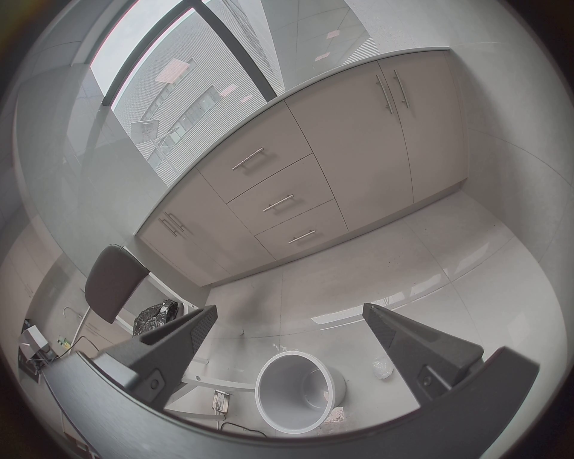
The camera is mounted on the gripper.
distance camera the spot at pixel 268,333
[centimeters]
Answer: 71.0 cm.
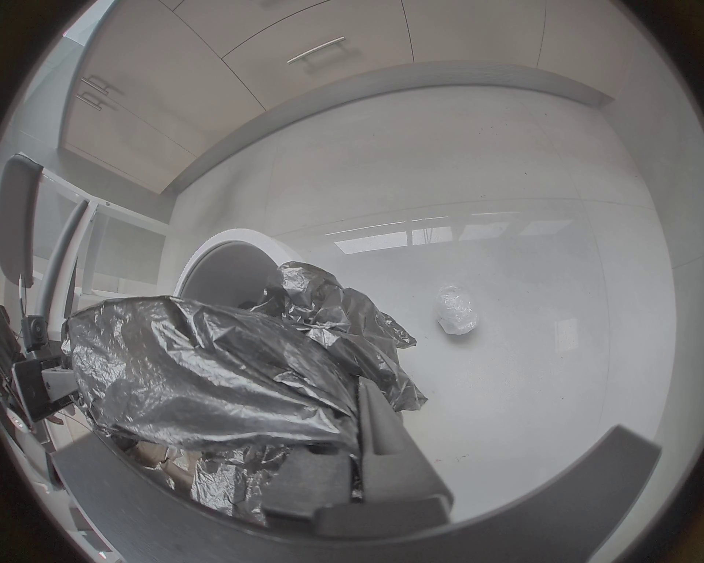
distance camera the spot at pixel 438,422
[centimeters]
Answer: 26.8 cm.
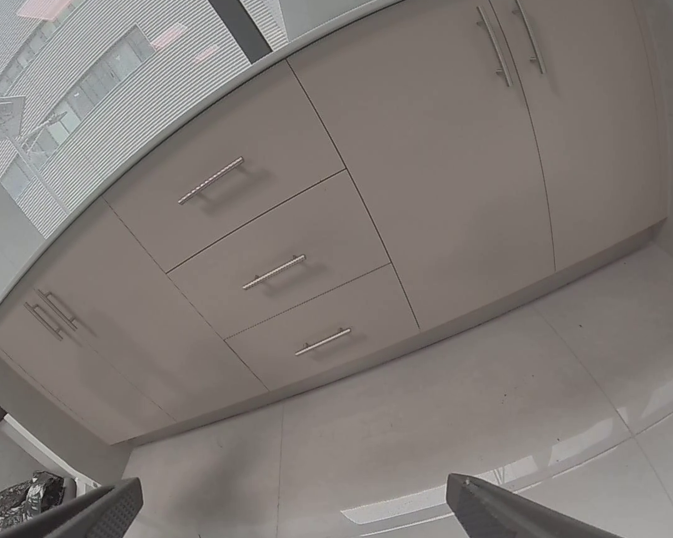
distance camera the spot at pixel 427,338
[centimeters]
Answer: 87.7 cm.
